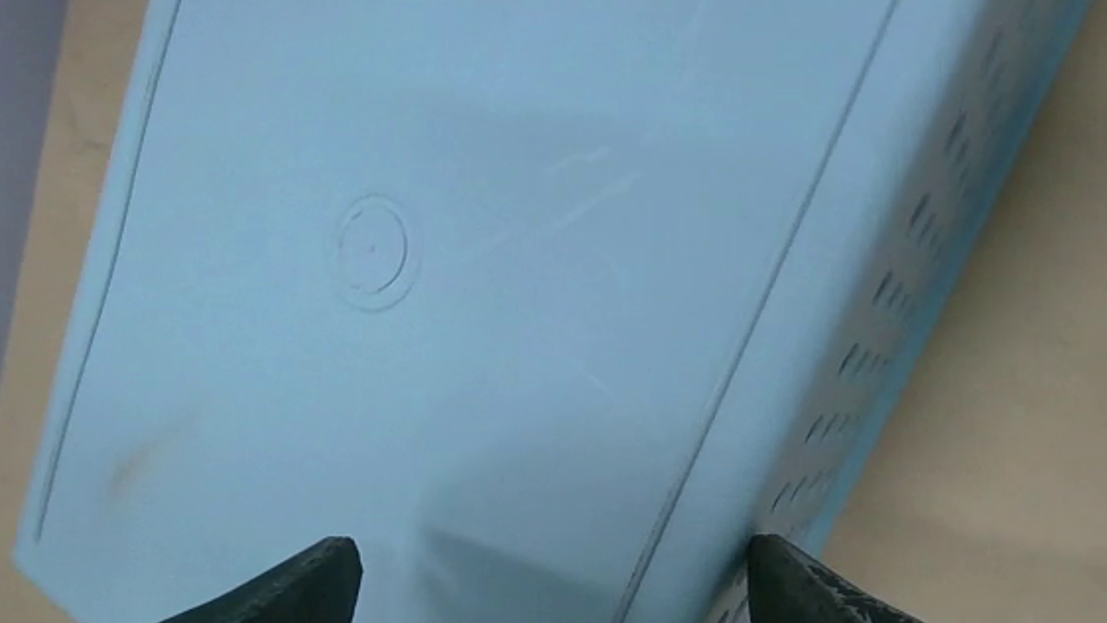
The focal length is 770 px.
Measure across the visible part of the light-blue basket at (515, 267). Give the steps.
Physical span ≈ 21.0 cm
Edges: (122, 116), (858, 472)
Apparent span = √((858 − 122)² + (472 − 116)²) = 818 px
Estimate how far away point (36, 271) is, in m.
0.35
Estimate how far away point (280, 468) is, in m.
0.17
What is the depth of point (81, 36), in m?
0.33
